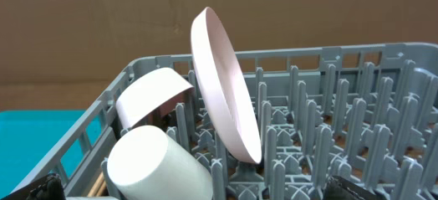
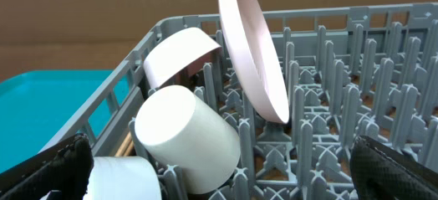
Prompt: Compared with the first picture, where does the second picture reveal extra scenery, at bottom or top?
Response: Bottom

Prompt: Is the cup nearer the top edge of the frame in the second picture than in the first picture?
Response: Yes

